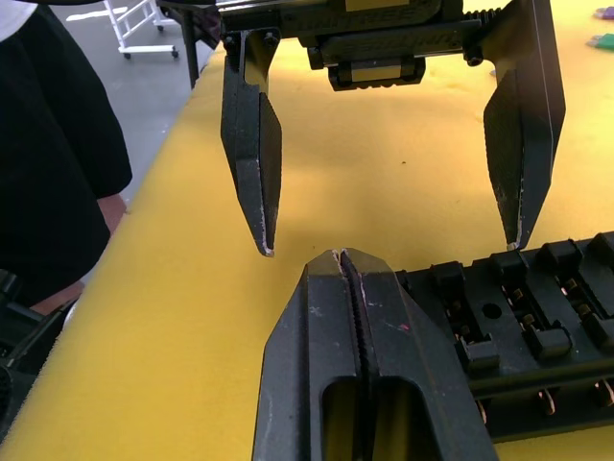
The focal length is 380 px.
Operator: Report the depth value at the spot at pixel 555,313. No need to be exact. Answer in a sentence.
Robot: Measured from the camera, the spot at pixel 555,313 is 0.10m away.
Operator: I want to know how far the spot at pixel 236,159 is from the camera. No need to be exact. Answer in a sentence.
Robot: The distance from the camera to the spot at pixel 236,159 is 0.12m.
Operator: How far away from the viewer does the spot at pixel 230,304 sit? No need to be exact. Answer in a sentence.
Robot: Relative to the camera, the spot at pixel 230,304 sits at a depth of 0.13m.
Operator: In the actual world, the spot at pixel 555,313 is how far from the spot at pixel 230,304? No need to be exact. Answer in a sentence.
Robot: The direct distance between the spot at pixel 555,313 and the spot at pixel 230,304 works out to 0.10m.
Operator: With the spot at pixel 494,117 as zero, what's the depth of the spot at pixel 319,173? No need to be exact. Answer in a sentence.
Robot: The distance from the camera to the spot at pixel 319,173 exceeds that to the spot at pixel 494,117 by 0.05m.
